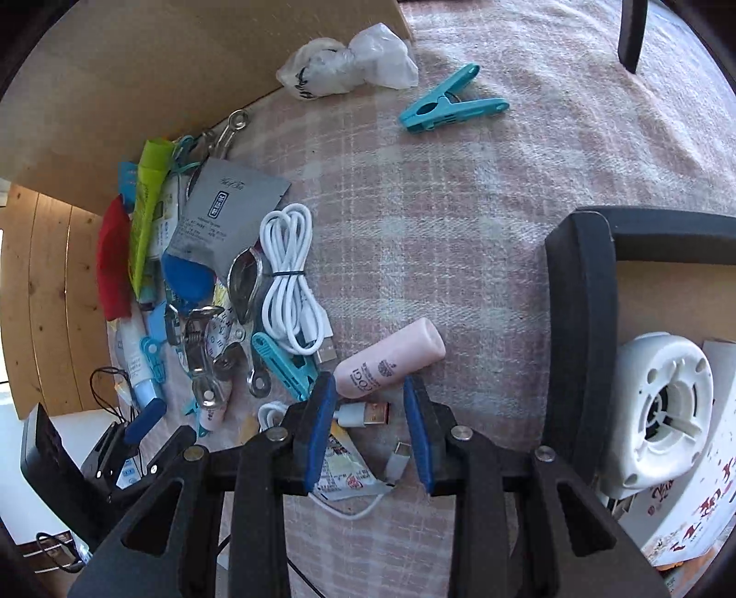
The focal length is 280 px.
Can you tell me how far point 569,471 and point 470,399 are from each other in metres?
0.07

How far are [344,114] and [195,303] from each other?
0.547ft

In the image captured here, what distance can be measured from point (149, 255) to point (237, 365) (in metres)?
0.14

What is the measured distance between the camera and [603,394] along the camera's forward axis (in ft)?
0.20

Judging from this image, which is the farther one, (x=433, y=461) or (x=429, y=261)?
(x=429, y=261)

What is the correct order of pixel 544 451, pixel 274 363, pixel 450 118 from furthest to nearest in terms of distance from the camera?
pixel 274 363
pixel 450 118
pixel 544 451

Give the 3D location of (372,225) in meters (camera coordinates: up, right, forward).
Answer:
(0.041, 0.002, 0.139)

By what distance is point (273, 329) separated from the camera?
0.14 meters

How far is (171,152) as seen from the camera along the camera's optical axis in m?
0.16

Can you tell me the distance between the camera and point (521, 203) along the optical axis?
109 mm

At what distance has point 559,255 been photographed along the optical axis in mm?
87

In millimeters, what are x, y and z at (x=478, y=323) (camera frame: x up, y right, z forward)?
(-8, 50, 122)

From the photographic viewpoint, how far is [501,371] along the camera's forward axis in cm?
11.8

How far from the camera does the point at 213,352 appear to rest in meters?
0.16

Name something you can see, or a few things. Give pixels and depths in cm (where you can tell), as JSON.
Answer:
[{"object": "pink tube", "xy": [388, 362], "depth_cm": 12.0}, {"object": "USB plug", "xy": [369, 415], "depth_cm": 13.9}, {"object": "black tray", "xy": [580, 322], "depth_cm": 6.9}, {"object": "printed box", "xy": [690, 506]}]

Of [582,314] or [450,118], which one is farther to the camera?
[450,118]

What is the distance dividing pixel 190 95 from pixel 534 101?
0.24 metres

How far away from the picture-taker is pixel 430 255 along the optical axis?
0.13m
